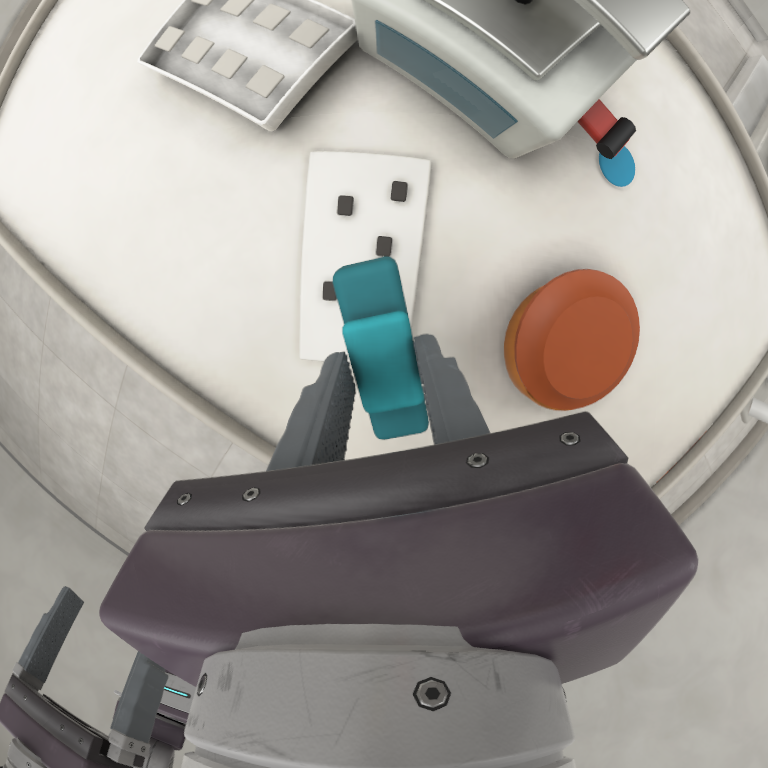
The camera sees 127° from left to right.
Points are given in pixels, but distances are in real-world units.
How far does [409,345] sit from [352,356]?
3.1cm

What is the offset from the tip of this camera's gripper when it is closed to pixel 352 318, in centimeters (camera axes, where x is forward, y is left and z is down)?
(-0.3, 1.7, -2.4)

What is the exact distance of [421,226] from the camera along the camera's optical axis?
0.822 ft

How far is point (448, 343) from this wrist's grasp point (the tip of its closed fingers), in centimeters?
13.1

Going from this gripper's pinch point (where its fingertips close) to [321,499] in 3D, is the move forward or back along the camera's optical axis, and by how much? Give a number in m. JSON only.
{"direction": "back", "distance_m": 0.118}

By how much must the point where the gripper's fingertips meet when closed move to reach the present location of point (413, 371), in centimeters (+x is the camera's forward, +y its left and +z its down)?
(0.0, -1.6, 0.4)

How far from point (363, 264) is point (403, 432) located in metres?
0.10

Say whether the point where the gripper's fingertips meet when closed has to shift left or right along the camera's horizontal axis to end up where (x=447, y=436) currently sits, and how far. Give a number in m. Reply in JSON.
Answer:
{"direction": "right", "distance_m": 0.018}

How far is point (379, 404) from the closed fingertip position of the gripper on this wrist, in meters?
0.02

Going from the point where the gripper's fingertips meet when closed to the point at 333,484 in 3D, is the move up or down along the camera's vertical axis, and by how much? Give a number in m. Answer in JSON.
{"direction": "down", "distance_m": 0.032}

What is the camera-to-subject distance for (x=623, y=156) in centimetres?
21.2

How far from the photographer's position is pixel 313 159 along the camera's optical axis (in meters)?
0.23

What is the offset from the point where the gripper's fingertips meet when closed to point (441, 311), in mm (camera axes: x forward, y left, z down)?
(102, -49, -51)

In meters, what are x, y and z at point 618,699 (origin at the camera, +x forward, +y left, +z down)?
(1.168, -1.491, 2.007)

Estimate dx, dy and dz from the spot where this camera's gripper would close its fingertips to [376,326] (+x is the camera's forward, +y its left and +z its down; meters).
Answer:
(-0.011, 0.004, -0.018)

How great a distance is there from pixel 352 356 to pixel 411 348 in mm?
31

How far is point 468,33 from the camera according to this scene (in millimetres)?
119

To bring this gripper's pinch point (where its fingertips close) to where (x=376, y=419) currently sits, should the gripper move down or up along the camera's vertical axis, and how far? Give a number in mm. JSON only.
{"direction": "down", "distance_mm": 32}

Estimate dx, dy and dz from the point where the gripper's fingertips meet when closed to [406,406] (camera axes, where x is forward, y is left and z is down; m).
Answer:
(0.011, -0.013, 0.024)

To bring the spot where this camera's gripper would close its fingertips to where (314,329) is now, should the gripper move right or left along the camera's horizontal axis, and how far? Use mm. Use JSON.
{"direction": "left", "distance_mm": 59}
